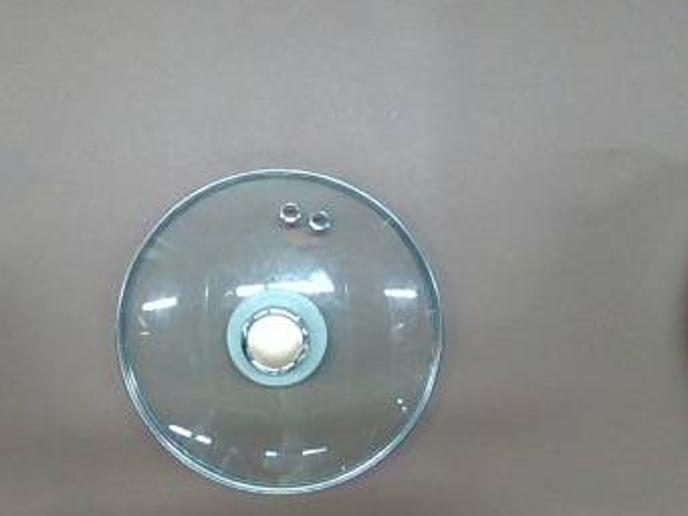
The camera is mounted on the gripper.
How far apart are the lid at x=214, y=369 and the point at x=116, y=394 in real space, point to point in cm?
about 7.7 cm
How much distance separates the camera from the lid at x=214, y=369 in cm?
about 56.7 cm
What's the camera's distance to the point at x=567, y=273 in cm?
about 58.4 cm
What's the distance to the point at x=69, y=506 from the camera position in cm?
about 56.2 cm
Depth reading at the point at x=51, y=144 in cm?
about 56.1 cm
